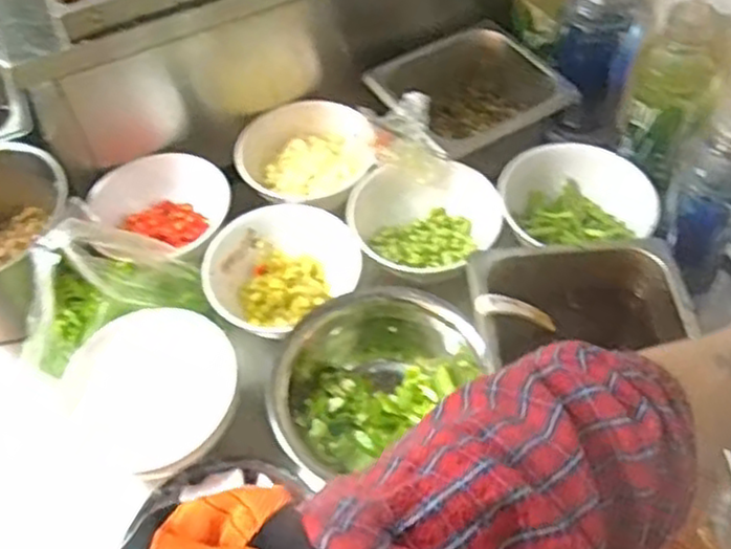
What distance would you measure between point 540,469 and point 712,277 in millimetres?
532

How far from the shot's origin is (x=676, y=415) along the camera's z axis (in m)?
0.30

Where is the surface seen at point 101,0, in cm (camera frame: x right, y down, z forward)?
(-24.1, -25.0, 67.9)

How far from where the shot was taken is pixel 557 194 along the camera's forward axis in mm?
799

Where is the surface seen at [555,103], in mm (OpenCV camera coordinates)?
(194, -176, 785)

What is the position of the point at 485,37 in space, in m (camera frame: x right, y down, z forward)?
(0.136, -0.270, 0.867)

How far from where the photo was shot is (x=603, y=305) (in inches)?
26.31

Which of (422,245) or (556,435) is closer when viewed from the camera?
(556,435)

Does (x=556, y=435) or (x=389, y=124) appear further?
(x=389, y=124)

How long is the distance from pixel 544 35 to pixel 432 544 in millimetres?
701

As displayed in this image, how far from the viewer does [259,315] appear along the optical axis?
2.398 feet

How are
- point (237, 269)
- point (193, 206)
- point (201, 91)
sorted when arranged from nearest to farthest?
point (237, 269) < point (193, 206) < point (201, 91)

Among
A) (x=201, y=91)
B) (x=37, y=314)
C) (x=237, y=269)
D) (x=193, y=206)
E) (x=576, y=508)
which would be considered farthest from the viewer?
(x=201, y=91)

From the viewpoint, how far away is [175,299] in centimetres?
71.3

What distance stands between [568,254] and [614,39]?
0.858 ft

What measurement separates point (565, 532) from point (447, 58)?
70.4 centimetres

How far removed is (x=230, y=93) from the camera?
0.99m

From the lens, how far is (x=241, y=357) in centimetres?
73.6

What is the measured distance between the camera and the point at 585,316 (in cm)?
67.1

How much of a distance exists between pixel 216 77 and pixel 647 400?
0.79 meters

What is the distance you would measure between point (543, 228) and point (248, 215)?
29.1 cm

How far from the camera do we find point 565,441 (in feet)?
0.90

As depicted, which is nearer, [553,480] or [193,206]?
[553,480]
